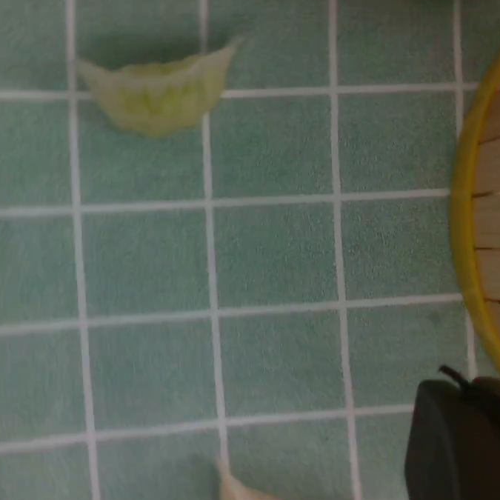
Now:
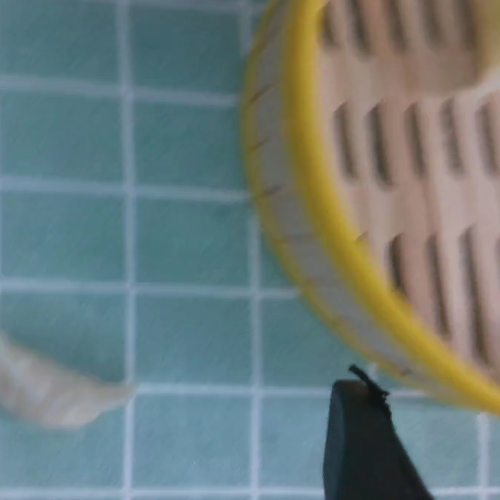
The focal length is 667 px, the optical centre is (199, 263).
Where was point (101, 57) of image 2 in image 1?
[301, 176]
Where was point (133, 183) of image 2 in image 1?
[345, 297]
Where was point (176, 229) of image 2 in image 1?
[392, 339]
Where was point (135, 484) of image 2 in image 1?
out of view
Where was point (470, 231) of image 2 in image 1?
out of view
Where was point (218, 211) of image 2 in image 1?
[433, 316]
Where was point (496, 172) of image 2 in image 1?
out of view
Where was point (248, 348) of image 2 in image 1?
hidden
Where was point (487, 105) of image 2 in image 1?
out of view
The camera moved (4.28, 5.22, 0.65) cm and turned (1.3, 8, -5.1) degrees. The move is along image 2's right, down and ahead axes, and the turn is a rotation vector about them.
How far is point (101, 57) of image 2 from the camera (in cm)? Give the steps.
In image 1: (301, 176)
Lens distortion: small
Corrected for the turn = (301, 176) rotated by (-1.3, -8, 5.1) degrees = (214, 197)
Parallax in y = 197 - 57 = 140 px
Pixels from centre = 197 - 263 = -66 px
Depth = (focal length * move down - pixels from centre * move ahead) / parallax = (667 * 5.22 - (-66) * 0.65) / 140 = (3481.74 - (-42.9)) / 140 = 3524.64 / 140 = 25.2 cm
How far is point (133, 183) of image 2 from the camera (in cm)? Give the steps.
In image 1: (345, 297)
Lens distortion: small
Corrected for the turn = (345, 297) rotated by (-1.3, -8, 5.1) degrees = (246, 320)
Parallax in y = 320 - 183 = 137 px
Pixels from centre = 320 - 263 = 57 px
Depth = (focal length * move down - pixels from centre * move ahead) / parallax = (667 * 5.22 - 57 * 0.65) / 137 = (3481.74 - 37.05) / 137 = 3444.69 / 137 = 25.1 cm
